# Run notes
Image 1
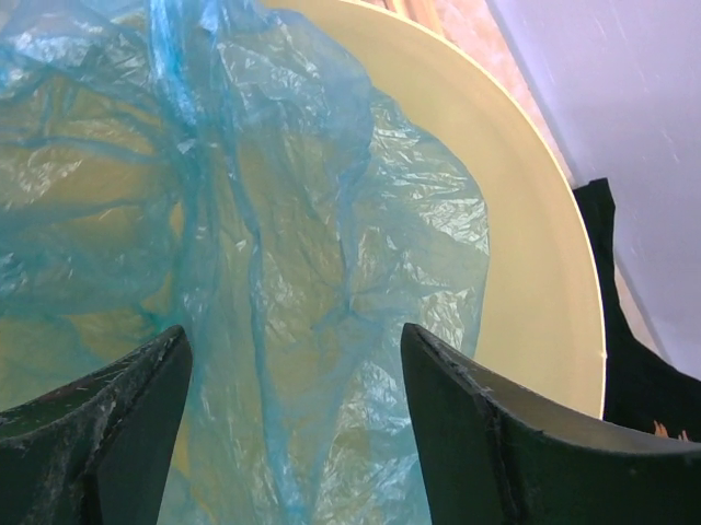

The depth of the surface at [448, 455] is ten centimetres.
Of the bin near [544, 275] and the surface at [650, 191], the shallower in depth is the bin near [544, 275].
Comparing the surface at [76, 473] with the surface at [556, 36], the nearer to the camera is the surface at [76, 473].
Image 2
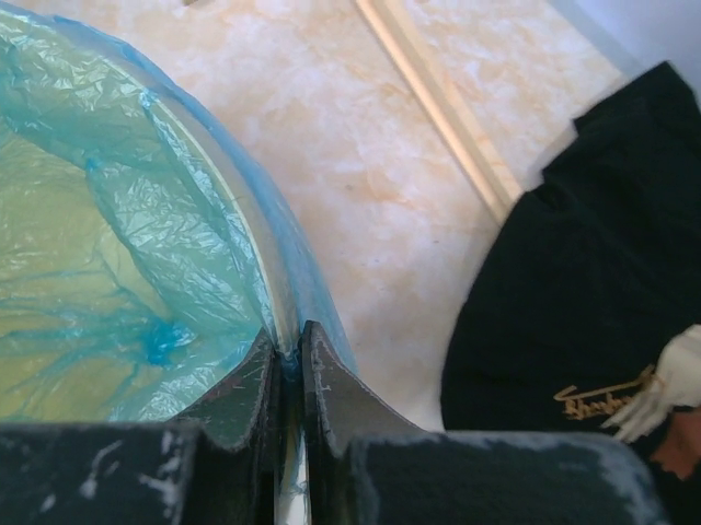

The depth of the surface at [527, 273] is thirty-seven centimetres.
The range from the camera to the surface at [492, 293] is thirty-eight centimetres.
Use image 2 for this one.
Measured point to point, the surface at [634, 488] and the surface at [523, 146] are forty-four centimetres apart.
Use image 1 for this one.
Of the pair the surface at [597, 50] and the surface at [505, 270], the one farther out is the surface at [597, 50].
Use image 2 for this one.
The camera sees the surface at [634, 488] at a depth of three centimetres.
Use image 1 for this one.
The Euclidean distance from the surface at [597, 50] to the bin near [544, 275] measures forty-three centimetres.
